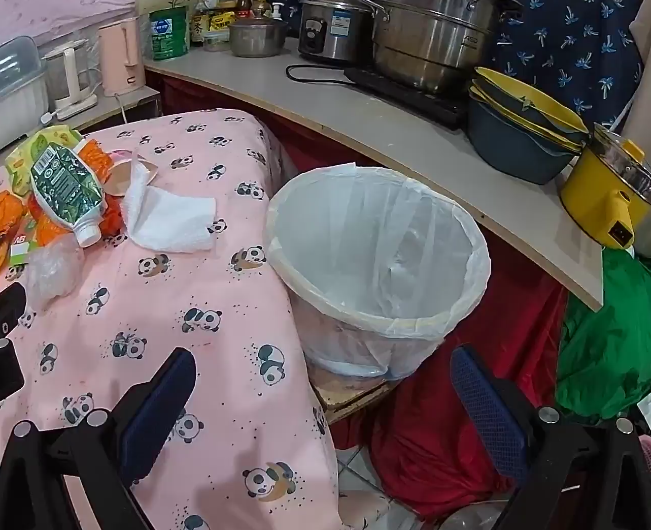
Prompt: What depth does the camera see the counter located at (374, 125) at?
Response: 49 cm

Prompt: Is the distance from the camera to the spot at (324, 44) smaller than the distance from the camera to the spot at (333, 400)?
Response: No

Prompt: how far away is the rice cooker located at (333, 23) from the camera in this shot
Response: 65 cm

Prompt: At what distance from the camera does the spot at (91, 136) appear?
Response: 47 cm

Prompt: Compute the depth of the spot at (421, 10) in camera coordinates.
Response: 42 cm

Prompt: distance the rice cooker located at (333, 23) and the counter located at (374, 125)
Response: 43 cm

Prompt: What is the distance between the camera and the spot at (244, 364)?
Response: 23 cm

